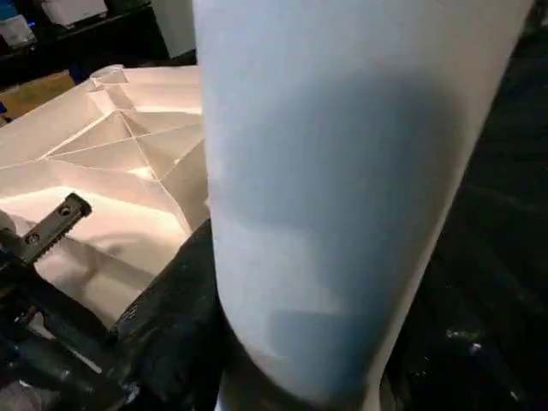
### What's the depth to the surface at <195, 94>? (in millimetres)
494 mm

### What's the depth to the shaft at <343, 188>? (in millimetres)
48 mm

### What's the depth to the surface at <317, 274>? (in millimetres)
55 mm

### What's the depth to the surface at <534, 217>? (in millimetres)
207 mm

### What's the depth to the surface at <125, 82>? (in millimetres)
502 mm

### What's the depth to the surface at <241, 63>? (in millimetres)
45 mm

